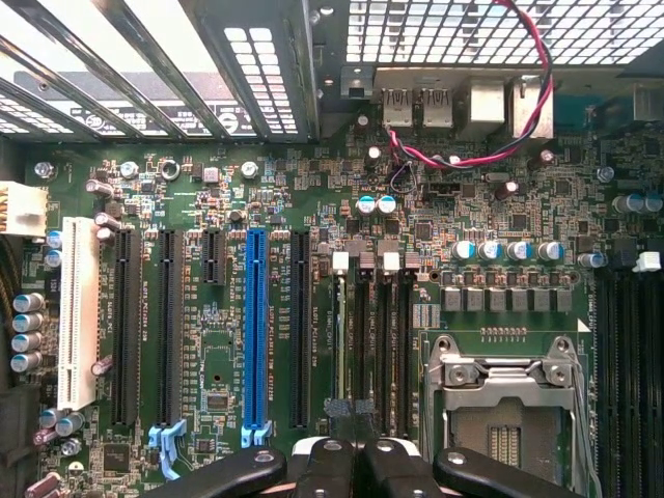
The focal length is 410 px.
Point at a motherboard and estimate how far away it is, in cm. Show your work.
Location: (275, 296)
Edge pixels: (43, 305), (638, 303)
Size in the image = sqrt((638 - 43)^2 + (305 - 303)^2) = 595 px
Physical size ≈ 28.3 cm
Distance from the camera = focal length * physical size / size in the image = 410 * 28.3 / 595 = 19.5 cm
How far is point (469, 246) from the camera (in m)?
0.188
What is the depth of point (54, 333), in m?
0.194
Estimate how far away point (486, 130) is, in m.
0.180
